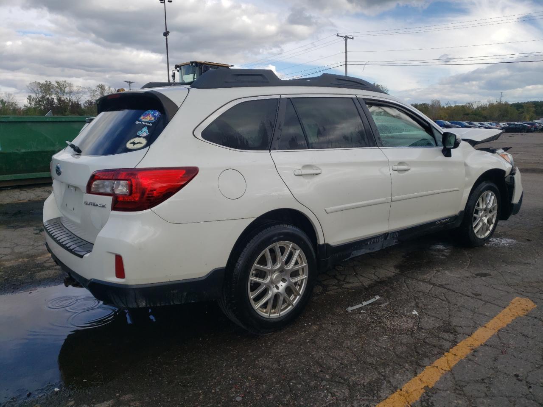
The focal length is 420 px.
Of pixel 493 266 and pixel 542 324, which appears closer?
pixel 542 324

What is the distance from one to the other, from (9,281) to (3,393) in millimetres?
2021

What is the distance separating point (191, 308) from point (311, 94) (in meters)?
2.06

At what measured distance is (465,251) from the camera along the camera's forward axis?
4.87 m

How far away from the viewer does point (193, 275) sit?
2.65 meters

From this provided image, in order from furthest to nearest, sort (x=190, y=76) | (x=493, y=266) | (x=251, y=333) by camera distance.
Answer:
(x=190, y=76) → (x=493, y=266) → (x=251, y=333)

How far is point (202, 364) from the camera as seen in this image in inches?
107

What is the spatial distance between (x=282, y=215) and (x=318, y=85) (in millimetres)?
1215

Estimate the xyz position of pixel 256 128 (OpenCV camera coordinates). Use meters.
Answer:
(-0.11, -0.54, 3.05)

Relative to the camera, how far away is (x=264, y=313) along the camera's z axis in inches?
118

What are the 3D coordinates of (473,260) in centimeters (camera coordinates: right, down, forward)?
(220, 62, 458)

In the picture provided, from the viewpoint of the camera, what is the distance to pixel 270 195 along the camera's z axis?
9.46 ft

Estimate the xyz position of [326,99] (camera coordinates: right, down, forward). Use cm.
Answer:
(47, -88, 356)

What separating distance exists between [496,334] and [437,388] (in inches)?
34.6

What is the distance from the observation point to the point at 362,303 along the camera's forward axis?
356 centimetres

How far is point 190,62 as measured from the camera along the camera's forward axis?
19.4 m

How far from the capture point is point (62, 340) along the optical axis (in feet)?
9.98

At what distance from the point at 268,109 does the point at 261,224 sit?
88 centimetres

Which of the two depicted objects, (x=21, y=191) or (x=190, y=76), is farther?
(x=190, y=76)

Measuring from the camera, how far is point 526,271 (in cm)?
421

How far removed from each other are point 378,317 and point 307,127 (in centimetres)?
159

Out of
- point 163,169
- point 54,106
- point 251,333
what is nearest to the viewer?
point 163,169

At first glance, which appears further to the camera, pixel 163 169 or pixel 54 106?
pixel 54 106
